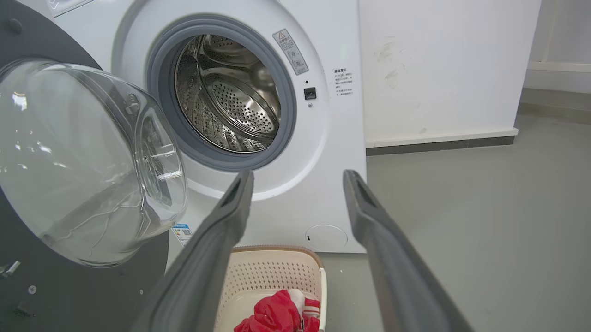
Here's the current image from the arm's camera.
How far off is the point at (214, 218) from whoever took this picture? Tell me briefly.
Close to 85 mm.
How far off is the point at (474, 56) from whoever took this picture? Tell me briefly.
Close to 833 mm.
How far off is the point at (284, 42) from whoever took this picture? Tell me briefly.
Close to 407 mm.
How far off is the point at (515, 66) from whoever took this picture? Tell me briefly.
Close to 825 mm.
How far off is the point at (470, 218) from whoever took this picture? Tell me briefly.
Close to 690 mm.
